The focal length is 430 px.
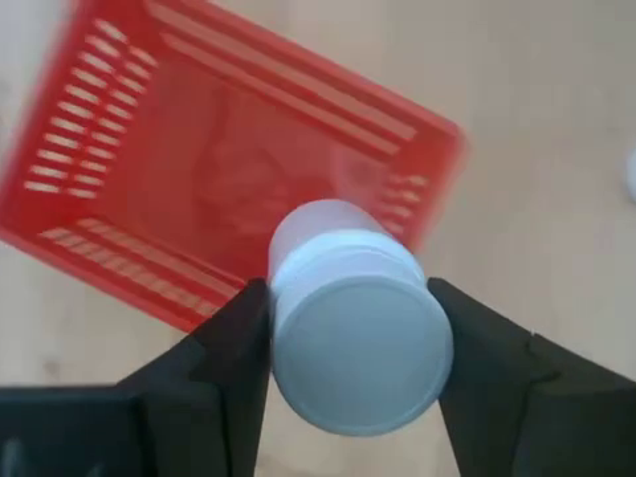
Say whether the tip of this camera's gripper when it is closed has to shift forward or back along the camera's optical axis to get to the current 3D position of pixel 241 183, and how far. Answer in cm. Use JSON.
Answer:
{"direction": "forward", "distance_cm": 9.9}

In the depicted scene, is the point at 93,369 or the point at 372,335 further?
the point at 93,369

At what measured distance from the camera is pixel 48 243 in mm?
157

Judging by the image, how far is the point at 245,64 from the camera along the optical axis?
20.5cm

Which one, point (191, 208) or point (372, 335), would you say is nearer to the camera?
point (372, 335)

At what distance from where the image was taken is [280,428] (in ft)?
0.71

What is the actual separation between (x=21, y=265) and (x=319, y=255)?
0.19 m

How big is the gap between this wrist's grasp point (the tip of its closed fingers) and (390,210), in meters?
0.11

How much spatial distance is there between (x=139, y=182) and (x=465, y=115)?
0.535 ft

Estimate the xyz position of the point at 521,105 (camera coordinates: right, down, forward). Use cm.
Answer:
(9.9, -6.5, 21.3)

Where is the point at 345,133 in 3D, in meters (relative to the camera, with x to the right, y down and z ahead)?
(0.013, -0.051, 0.208)

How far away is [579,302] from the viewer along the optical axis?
22.0cm

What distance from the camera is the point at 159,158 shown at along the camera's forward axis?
20.7cm

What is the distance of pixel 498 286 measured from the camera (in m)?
0.22

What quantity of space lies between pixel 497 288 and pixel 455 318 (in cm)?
14.7

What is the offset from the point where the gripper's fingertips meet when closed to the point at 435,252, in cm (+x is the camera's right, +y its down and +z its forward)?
(5.3, -1.2, 10.6)

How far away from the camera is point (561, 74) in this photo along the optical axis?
213 mm

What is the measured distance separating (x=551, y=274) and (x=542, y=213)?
3.1 centimetres

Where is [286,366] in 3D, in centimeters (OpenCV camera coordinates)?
(-0.6, 2.5, 8.2)

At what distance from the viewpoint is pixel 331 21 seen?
208 millimetres

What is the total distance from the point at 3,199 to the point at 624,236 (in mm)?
276

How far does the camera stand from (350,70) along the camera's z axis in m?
0.21

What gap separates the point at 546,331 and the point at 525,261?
37 millimetres

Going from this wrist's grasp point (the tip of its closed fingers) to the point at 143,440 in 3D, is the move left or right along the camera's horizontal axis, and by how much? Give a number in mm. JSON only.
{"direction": "left", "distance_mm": 21}
